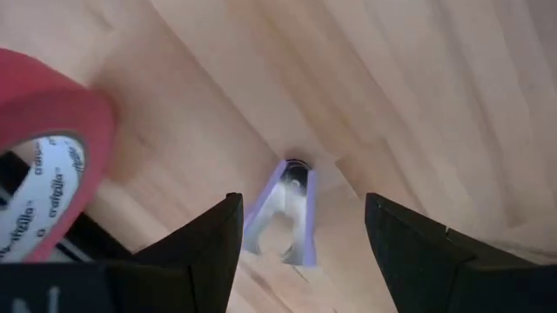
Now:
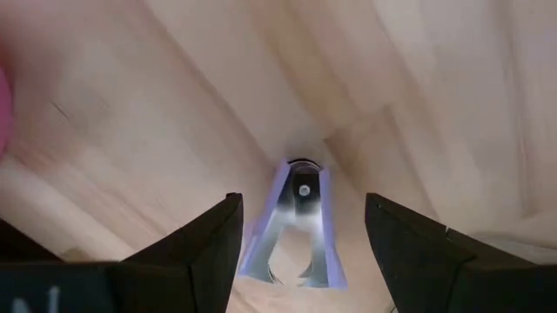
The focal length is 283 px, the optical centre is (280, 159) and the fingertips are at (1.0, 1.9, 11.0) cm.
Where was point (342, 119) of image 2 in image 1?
[347, 144]
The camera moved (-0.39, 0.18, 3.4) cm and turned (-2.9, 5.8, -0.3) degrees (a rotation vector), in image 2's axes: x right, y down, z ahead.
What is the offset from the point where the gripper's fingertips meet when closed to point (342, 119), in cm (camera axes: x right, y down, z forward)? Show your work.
Same point in image 1: (347, 144)
Lens distortion: small
Corrected for the turn = (347, 144) rotated by (2.9, -5.8, 0.3) degrees = (318, 130)
Shift in x = 318 - 342 = -24 px
Pixels from centre = 318 - 280 = 38 px
Depth = (focal length * move right - pixels from centre * move ahead) / shift = (283 * (-0.39) - 38 * 3.4) / (-24) = (-110.37 - 129.2) / (-24) = -239.57 / (-24) = 10.0 cm
Right of the camera = (x - centre x) * depth / focal length = (342 - 280) * 10.0 / 283 = 2.2 cm
Down from the camera = (y - centre y) * depth / focal length = (119 - 159) * 10.0 / 283 = -1.4 cm
From the fingertips = (right, down, depth) - fingertips = (2.2, -1.4, 10.0) - (1.0, 1.9, 11.0) = (1.2, -3.3, -1.0) cm
Is that point where the fingertips would close? no
